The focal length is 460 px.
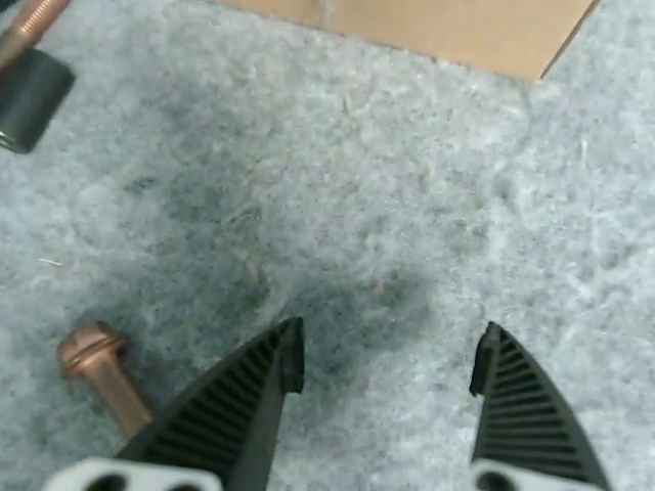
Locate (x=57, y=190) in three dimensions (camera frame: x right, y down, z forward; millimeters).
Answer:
(-99, -19, 163)

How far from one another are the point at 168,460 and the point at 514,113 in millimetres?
166

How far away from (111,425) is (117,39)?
0.143 meters

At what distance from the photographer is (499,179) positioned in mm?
171

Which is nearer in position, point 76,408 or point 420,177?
point 76,408

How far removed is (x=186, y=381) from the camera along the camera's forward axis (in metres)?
0.145

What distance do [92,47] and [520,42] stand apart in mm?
163

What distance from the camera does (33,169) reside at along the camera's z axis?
165mm

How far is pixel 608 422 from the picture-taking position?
14.8 centimetres

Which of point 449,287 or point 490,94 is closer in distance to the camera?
point 449,287

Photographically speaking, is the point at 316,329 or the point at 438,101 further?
the point at 438,101

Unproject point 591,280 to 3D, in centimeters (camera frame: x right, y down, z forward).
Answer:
(8.7, 1.2, 16.2)

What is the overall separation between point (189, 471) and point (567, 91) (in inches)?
7.34

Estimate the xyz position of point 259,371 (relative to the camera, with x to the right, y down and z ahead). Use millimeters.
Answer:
(-18, 28, 103)

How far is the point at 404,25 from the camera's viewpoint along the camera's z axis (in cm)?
17.5

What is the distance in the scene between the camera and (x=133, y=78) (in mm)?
178

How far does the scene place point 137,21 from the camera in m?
0.185

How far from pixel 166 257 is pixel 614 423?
0.156m

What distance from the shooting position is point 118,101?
174mm

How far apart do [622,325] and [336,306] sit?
0.097m

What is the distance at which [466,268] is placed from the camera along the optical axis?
161 millimetres
